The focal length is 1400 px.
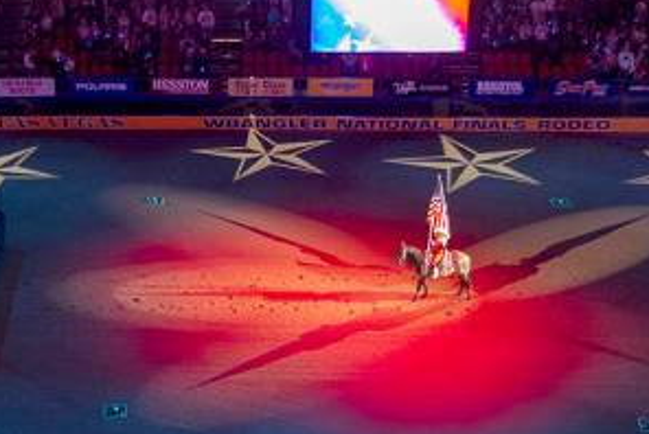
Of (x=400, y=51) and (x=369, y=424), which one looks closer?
(x=369, y=424)

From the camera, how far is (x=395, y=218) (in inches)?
1135

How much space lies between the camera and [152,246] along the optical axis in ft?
90.0

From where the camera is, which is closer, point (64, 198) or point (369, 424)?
point (369, 424)

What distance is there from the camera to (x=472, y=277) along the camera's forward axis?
85.9ft

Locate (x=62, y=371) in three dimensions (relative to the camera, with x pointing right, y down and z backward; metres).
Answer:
(-4.25, 2.51, -22.82)

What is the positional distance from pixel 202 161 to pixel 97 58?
4.91m

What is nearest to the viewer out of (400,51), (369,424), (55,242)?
(369,424)

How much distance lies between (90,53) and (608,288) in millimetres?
15585

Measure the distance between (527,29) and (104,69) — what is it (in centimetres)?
1099

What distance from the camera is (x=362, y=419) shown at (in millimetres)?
21444

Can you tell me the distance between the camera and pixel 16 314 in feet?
81.0

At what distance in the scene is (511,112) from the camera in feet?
114

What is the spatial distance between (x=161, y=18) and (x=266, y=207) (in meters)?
9.16

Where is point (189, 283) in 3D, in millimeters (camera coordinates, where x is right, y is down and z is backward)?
(-2470, 1229, -25783)

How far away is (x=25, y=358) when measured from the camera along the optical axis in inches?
915

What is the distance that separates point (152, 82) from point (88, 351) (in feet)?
40.7

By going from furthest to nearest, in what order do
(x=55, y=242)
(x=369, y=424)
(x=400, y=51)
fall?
(x=400, y=51), (x=55, y=242), (x=369, y=424)

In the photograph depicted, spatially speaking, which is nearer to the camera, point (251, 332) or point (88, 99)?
point (251, 332)

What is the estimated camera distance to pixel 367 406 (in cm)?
2180

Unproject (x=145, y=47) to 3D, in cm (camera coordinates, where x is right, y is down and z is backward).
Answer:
(-449, -427, -3544)

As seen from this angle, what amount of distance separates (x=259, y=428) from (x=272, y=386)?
1268mm

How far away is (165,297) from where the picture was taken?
25.3m
